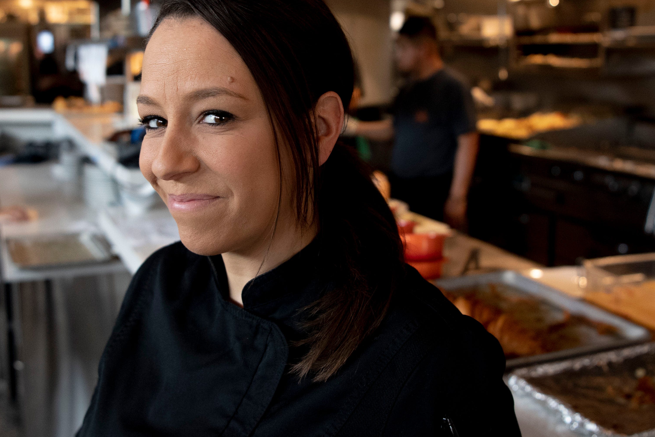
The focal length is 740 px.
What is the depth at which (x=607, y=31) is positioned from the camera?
570cm

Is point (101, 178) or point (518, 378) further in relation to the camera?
point (101, 178)

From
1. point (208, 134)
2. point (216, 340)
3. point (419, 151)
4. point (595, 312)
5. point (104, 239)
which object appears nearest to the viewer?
point (208, 134)

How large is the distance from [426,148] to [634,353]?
2.93 meters

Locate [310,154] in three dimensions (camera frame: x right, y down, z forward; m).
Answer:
(-0.02, -0.09, 1.01)

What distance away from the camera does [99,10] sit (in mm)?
5718

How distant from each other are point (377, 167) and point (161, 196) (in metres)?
6.30

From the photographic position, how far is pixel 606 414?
1.56 meters

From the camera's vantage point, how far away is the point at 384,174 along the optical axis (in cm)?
600

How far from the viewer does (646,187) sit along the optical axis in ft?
16.0

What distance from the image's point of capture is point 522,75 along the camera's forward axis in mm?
7319

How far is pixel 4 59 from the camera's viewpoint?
27.0ft

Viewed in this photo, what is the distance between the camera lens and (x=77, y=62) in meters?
5.67

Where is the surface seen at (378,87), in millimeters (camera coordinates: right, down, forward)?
(561, -1457, 8124)

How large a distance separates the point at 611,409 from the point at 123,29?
2999 mm

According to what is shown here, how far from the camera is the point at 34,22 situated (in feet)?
28.9

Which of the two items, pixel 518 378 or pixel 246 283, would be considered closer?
pixel 246 283

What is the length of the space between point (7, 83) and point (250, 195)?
8342mm

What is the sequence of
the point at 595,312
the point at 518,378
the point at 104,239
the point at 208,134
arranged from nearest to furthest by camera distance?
the point at 208,134 < the point at 518,378 < the point at 595,312 < the point at 104,239

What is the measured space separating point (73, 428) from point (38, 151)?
2.62 m

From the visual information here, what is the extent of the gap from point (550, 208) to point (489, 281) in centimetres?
367

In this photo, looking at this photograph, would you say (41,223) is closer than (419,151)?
Yes

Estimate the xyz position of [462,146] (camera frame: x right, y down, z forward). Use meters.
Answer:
(0.81, -0.44, 4.52)
